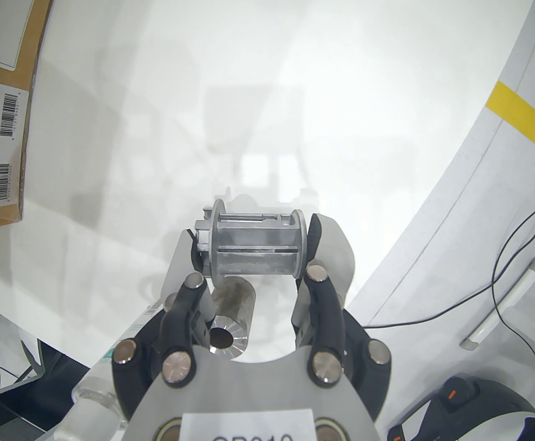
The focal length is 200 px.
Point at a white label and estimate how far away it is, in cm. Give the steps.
Location: (281, 424)
Edge pixels: (181, 424), (314, 424)
Apparent size = 314 - 181 = 133 px
True size: about 3.2 cm
Depth = focal length * true size / apparent size = 200 * 3.2 / 133 = 4.8 cm
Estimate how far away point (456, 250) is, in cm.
71.7
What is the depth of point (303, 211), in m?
0.153
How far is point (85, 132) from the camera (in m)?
0.146
